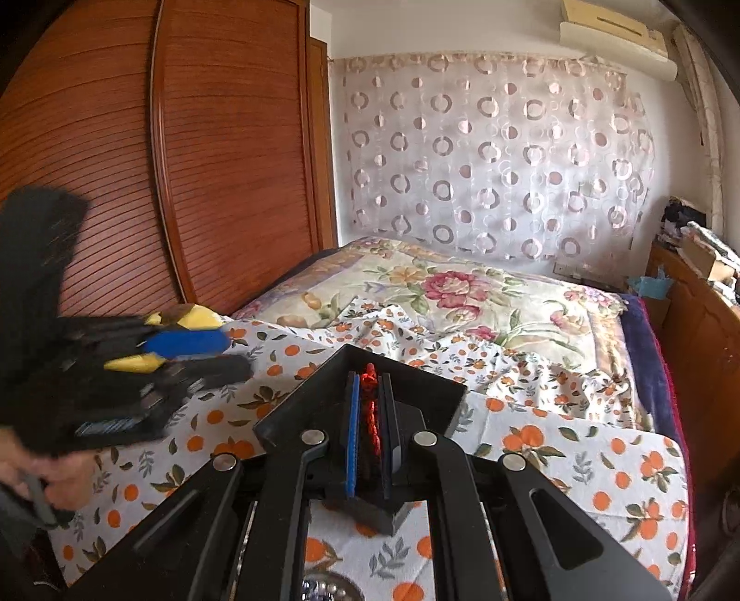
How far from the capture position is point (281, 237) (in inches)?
45.92

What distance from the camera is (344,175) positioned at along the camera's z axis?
213.2 centimetres

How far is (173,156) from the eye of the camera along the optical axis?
621 mm

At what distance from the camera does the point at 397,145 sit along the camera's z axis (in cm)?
182.7

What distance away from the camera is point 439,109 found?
1549 millimetres

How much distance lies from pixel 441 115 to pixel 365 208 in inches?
38.07

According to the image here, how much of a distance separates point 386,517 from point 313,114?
1.43 m

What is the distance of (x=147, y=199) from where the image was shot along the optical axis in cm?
62.1

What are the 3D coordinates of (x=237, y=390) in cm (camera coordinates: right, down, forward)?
(-15.7, 9.4, 30.5)

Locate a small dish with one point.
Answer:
(323,588)

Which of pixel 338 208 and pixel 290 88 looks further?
pixel 338 208

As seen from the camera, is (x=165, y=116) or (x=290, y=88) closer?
(x=165, y=116)

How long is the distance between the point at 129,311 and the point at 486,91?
2.20 meters

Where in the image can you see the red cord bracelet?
[370,407]

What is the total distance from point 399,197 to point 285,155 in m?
1.16

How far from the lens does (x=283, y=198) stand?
1.11 metres

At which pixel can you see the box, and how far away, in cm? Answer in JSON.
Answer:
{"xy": [407, 384], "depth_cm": 25.3}

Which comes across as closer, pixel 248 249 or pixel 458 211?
pixel 248 249

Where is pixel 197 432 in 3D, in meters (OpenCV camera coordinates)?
(-0.185, 0.131, 0.248)

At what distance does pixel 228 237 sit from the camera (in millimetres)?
918
